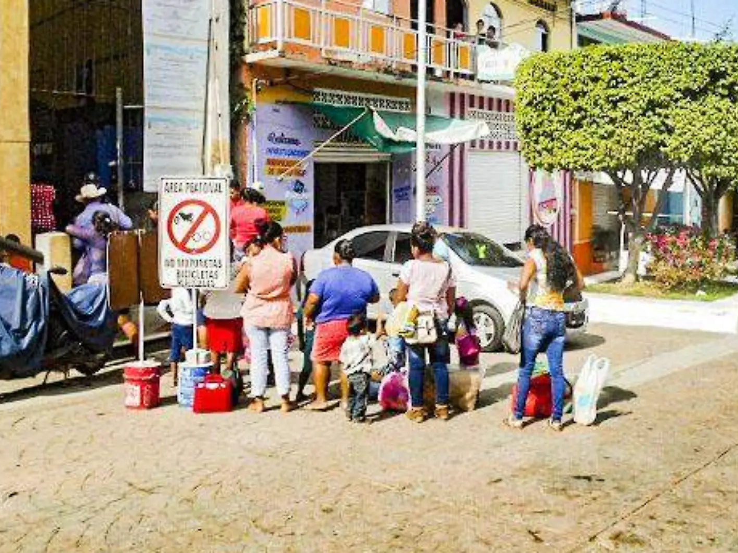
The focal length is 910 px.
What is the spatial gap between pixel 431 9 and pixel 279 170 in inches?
237

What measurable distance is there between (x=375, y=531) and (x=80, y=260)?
21.7 feet

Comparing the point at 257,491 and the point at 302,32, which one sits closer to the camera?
the point at 257,491

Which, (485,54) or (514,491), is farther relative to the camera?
(485,54)

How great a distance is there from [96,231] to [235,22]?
5579 mm

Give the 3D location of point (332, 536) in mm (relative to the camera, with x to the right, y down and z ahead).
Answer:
(-212, 1506, 5308)

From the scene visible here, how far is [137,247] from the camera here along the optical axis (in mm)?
9185

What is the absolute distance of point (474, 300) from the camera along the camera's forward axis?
12097mm

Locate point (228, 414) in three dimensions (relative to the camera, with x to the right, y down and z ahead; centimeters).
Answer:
(-127, 125, 833)

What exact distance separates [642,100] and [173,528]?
1185 centimetres

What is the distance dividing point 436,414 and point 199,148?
705cm

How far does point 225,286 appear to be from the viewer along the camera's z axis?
329 inches

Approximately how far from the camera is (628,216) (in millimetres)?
19340

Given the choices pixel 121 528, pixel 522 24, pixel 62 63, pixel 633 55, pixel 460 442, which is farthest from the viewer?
pixel 522 24

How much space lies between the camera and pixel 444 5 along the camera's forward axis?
19111mm

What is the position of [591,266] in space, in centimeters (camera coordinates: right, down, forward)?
(600, -27, 2447)

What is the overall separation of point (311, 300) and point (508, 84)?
12.9m

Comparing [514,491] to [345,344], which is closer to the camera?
[514,491]

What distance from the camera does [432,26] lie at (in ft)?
57.4

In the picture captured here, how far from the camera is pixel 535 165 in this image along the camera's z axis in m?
16.4

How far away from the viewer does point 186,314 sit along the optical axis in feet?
30.4

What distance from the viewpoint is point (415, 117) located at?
686 inches

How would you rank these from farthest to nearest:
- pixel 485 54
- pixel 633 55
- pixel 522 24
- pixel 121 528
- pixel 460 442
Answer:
pixel 522 24 > pixel 485 54 > pixel 633 55 > pixel 460 442 > pixel 121 528
